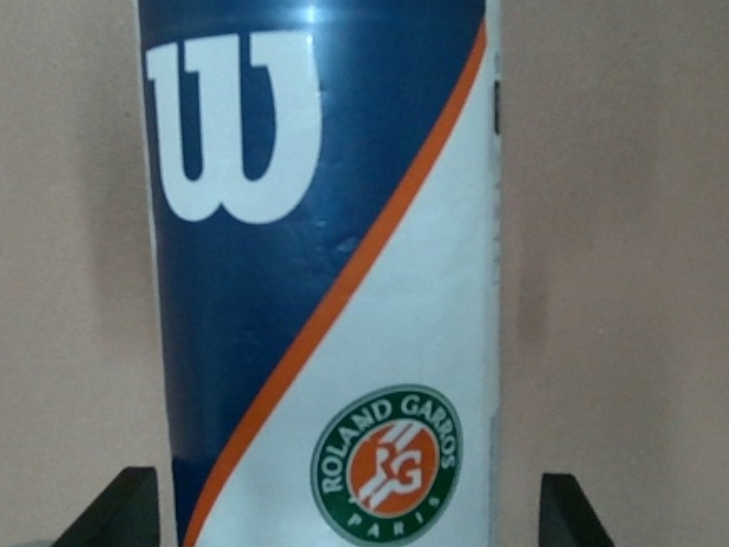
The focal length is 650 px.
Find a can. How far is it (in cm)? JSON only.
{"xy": [326, 241], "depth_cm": 10.6}
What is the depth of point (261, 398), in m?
0.11
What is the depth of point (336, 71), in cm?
10.1
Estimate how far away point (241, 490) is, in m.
0.12
